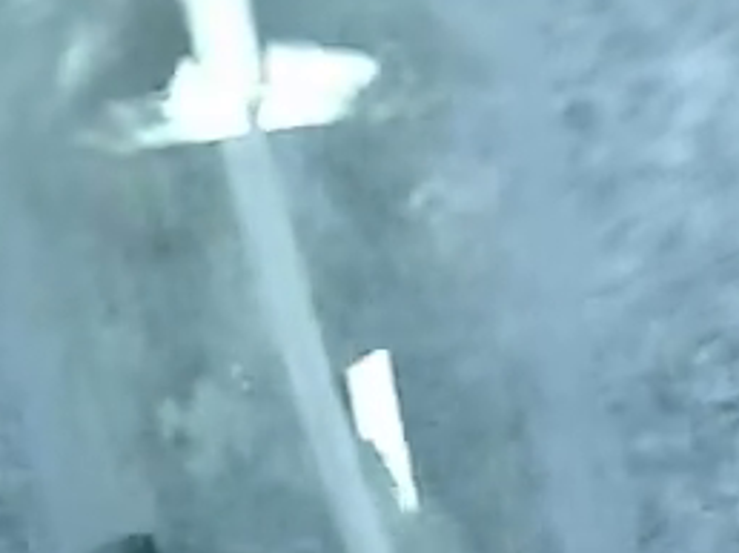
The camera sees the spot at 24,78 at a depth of 106 millimetres.
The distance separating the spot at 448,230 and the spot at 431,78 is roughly 13 millimetres.
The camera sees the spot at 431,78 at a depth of 109 millimetres.
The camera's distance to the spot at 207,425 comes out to 116 millimetres.
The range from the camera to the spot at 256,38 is 106 millimetres.
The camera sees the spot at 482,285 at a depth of 114 millimetres.
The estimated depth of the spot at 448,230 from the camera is 113 millimetres.
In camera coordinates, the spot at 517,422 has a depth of 118 millimetres.
